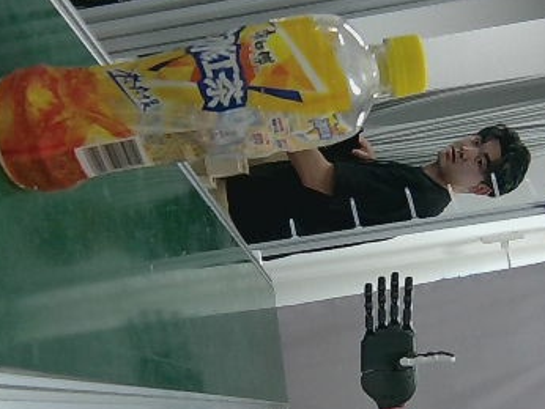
Check whether the distance from the camera to the surface at (152, 186) is below 0.4 m. (Y/N)
Answer:
N
I want to know how far the surface at (372, 383) is from the camera. Tell me briefly.
Answer:
Roughly 1.429 m.
Verify: the surface at (148, 299) has smaller depth from the camera than the surface at (76, 304). (Y/N)
Answer:
N
